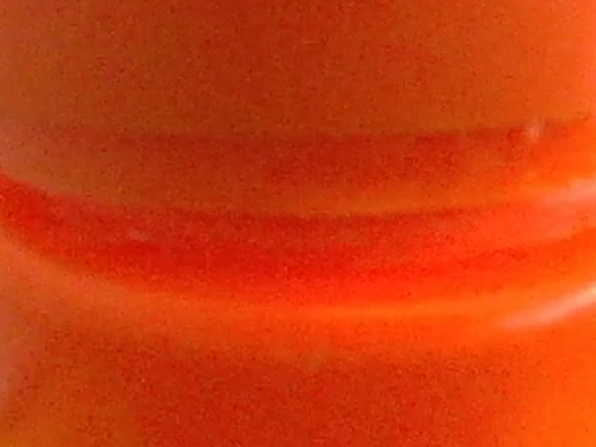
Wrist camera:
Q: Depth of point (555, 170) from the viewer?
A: About 4.7 cm
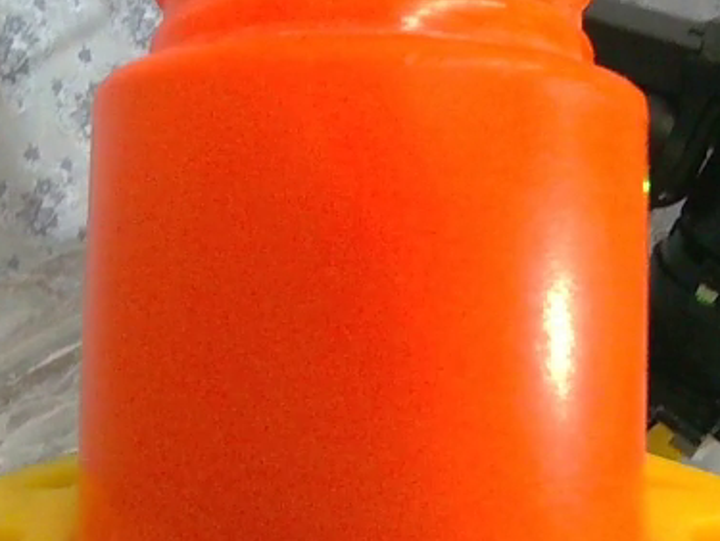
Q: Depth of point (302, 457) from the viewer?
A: About 5.3 cm
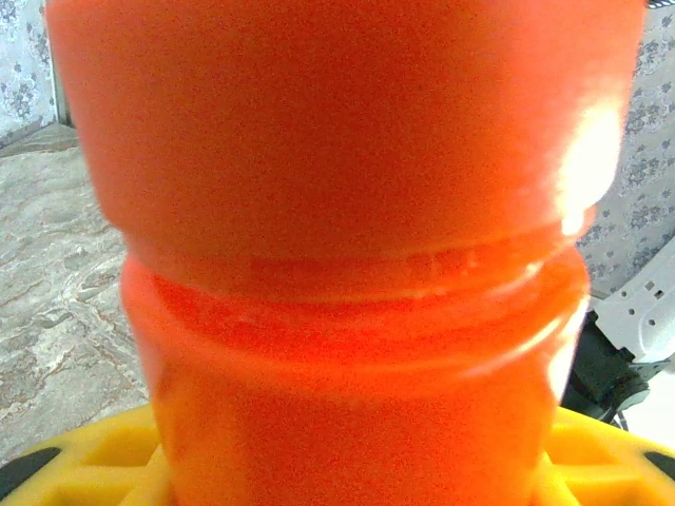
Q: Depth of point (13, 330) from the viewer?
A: About 36.5 cm
